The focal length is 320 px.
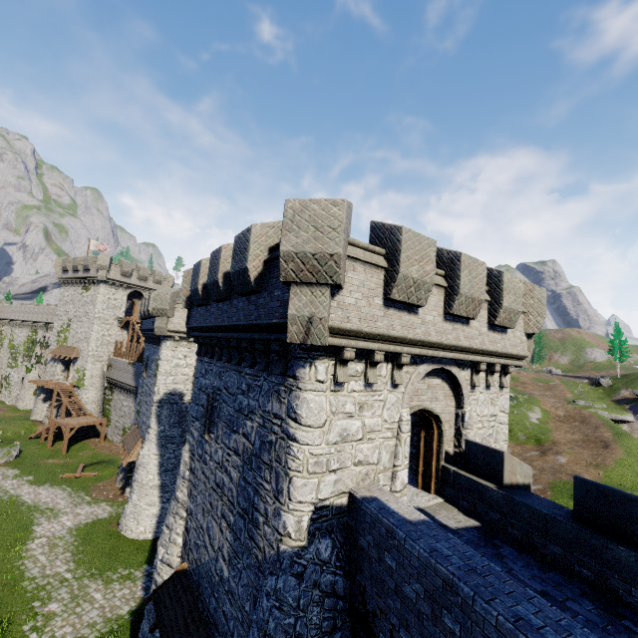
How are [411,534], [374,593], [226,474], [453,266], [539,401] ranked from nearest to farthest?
[411,534], [374,593], [453,266], [226,474], [539,401]

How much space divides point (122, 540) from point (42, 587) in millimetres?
4723

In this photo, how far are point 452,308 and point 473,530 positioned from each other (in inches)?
234

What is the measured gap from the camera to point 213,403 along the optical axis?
40.2 ft

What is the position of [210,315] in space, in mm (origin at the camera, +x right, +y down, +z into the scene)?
(-4220, -136, 12445)

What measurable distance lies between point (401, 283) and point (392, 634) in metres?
7.06

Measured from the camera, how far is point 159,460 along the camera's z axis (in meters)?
22.9

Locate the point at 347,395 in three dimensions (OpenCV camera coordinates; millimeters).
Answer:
(707, 1898, 7938)

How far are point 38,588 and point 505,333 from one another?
1031 inches

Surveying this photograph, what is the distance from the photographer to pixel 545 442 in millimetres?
38406

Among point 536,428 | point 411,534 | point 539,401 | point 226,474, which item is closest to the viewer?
point 411,534

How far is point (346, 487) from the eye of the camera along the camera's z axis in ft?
25.7

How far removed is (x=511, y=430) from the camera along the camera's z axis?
41.7 metres

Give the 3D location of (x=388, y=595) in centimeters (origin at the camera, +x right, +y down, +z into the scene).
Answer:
(134, 537, 619)

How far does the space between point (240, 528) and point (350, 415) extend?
15.3 ft

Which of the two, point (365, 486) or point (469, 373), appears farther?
point (469, 373)

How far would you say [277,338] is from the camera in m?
7.75

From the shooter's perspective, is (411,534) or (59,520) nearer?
(411,534)

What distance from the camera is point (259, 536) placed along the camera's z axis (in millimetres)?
8016

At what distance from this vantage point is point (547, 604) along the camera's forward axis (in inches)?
179

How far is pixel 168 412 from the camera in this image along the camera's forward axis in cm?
2366

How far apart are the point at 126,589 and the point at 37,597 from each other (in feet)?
13.4

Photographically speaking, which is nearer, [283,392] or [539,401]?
[283,392]
